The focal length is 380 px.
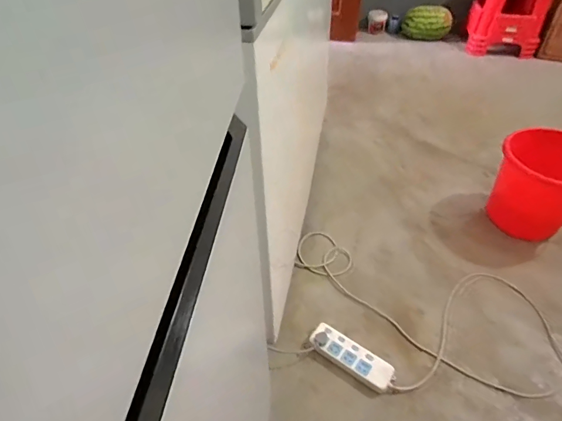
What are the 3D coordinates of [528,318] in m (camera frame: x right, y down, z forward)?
(0.703, 0.305, 1.073)

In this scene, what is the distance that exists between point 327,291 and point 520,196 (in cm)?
67.3

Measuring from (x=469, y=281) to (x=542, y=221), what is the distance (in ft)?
0.97

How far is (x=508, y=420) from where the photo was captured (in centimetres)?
88.6

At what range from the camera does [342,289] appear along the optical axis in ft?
3.83

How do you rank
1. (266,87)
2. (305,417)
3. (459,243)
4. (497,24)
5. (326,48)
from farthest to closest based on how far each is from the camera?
(497,24), (326,48), (459,243), (266,87), (305,417)

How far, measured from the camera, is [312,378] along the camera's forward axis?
95.8 centimetres

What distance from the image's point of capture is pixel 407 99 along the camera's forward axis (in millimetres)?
2053

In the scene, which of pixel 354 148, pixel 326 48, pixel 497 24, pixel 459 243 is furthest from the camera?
pixel 497 24

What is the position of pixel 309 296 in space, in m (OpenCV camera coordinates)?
(0.085, 0.258, 1.134)

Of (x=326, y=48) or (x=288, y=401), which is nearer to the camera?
(x=288, y=401)

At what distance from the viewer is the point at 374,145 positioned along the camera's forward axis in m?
1.72

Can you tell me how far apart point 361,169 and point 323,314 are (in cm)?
73.5

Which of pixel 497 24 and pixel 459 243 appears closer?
pixel 459 243

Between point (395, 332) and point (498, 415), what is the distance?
0.958 ft

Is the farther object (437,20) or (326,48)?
(437,20)

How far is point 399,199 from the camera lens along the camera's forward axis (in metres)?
1.44

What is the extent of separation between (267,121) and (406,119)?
46.82 inches

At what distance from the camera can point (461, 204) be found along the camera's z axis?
1349 mm

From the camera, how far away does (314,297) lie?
113.0cm

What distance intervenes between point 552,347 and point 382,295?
45.6cm

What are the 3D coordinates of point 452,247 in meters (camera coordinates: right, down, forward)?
(0.595, 0.128, 1.315)

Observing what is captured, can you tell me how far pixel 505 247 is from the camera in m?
1.29
